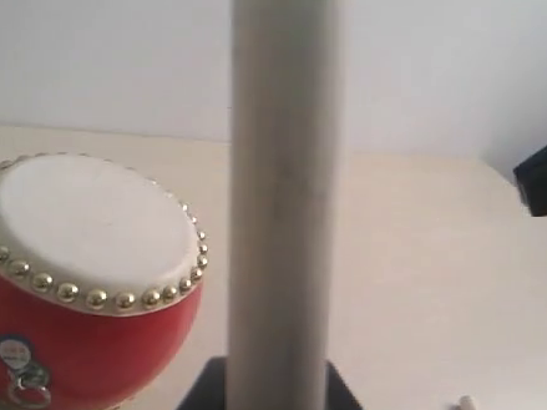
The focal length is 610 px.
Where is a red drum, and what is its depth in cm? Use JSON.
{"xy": [74, 261], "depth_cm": 31.3}
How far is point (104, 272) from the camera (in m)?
0.32
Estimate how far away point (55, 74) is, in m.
0.56
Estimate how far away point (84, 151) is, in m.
0.61
